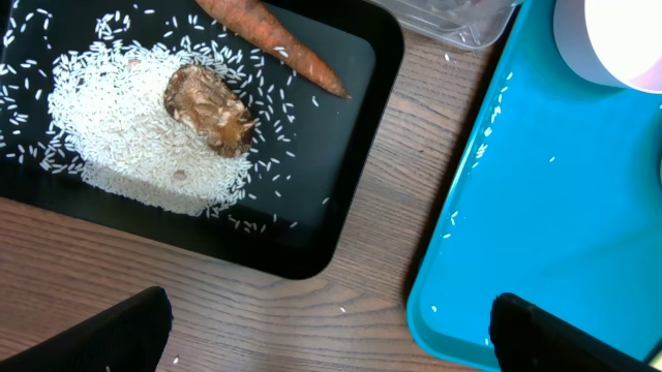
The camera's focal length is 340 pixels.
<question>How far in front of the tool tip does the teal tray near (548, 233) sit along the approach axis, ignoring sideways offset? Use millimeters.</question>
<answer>Something like 165 millimeters.</answer>
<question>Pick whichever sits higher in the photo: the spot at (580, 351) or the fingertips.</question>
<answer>In the photo, the fingertips appear higher than the spot at (580, 351).</answer>
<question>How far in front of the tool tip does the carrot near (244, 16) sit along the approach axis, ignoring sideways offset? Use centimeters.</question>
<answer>It's 17 centimeters.</answer>
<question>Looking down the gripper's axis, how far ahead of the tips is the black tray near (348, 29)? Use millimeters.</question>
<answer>Roughly 193 millimeters ahead of the tips.</answer>
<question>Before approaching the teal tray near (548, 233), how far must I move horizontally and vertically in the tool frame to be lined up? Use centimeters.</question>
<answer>To line the gripper up with the teal tray near (548, 233) in its own frame, it should move 18 centimeters to the right and 9 centimeters down.</answer>
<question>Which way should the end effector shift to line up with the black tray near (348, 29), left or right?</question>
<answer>Going by the photo, right.</answer>
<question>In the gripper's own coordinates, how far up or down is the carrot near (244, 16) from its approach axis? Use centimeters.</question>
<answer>In gripper coordinates, the vertical correction needed to align with the carrot near (244, 16) is 8 centimeters up.</answer>
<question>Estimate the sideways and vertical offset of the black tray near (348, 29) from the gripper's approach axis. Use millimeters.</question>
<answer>It's 12 millimeters to the right and 68 millimeters up in the gripper's frame.</answer>
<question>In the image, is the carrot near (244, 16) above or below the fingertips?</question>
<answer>The carrot near (244, 16) appears above the fingertips in the image.</answer>
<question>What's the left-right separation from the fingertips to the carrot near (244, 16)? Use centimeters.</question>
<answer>It's 6 centimeters to the left.</answer>
